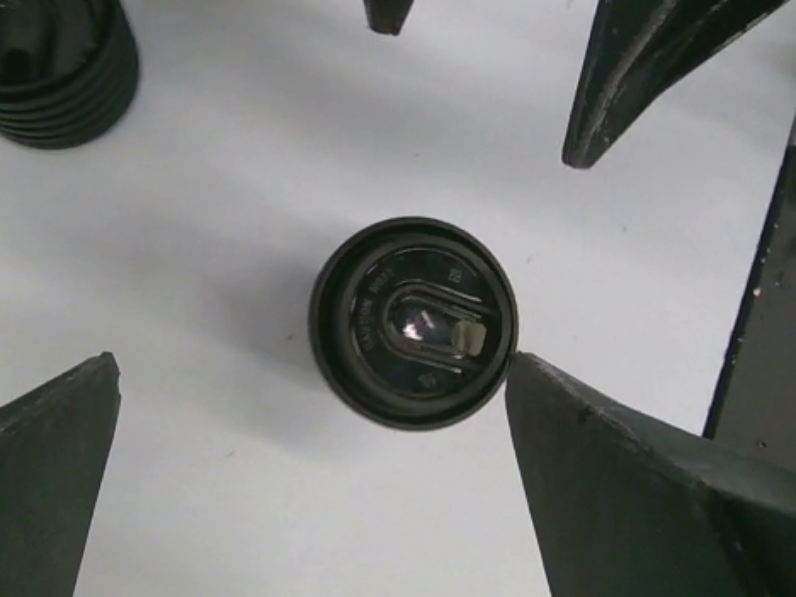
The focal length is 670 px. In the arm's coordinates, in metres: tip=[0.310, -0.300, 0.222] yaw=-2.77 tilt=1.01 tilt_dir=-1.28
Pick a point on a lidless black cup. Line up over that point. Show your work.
Lidless black cup: at (17, 19)
Going straight down, the gripper lands at: (268, 370)
Offset right in the picture ≈ -0.117 m
Offset up in the picture ≈ 0.160 m
Picture right, in the arm's axes = (cos(yaw), sin(yaw)) = (cos(-2.77), sin(-2.77)) = (-0.932, -0.363)
Picture up, in the arm's axes = (-sin(yaw), cos(yaw)) = (0.363, -0.932)
Move = offset right × picture right + offset up × picture up = -0.117 × (-0.932, -0.363) + 0.160 × (0.363, -0.932) = (0.167, -0.107) m
Target = tip + move = (0.310, -0.300) + (0.167, -0.107) = (0.477, -0.407) m
Length of the move = √(0.167² + (-0.107)²) = 0.198 m
Lined up to begin with (within 0.02 m)? 0.198 ≥ 0.02, so no
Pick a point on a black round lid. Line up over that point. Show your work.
Black round lid: at (415, 317)
Going straight down, the gripper lands at: (268, 370)
Offset right in the picture ≈ 0.056 m
Offset up in the picture ≈ 0.021 m
Picture right, in the arm's axes = (cos(yaw), sin(yaw)) = (cos(-2.77), sin(-2.77)) = (-0.932, -0.363)
Picture up, in the arm's axes = (-sin(yaw), cos(yaw)) = (0.363, -0.932)
Move = offset right × picture right + offset up × picture up = 0.056 × (-0.932, -0.363) + 0.021 × (0.363, -0.932) = (-0.045, -0.040) m
Target = tip + move = (0.310, -0.300) + (-0.045, -0.040) = (0.265, -0.340) m
Length of the move = √((-0.045)² + (-0.040)²) = 0.060 m
Lined up to begin with (within 0.02 m)? 0.060 ≥ 0.02, so no
